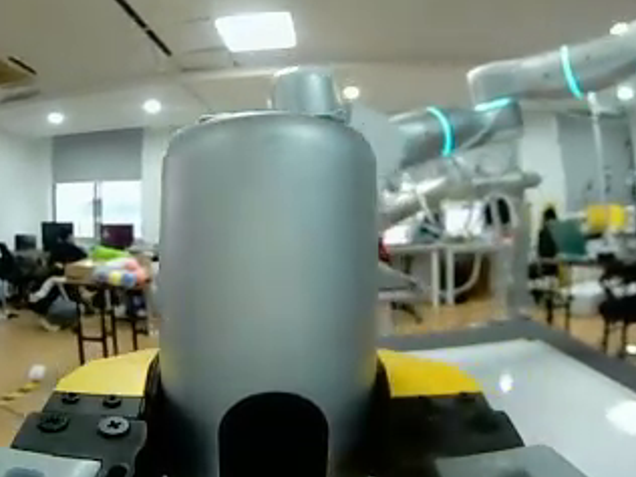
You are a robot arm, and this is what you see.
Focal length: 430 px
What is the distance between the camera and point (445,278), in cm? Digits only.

462.5

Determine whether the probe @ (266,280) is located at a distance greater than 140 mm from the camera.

Nope.

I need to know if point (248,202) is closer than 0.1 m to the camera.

Yep.

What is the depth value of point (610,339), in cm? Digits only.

234.5

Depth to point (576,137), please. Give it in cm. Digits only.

445.4

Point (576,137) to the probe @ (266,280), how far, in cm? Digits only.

554.7

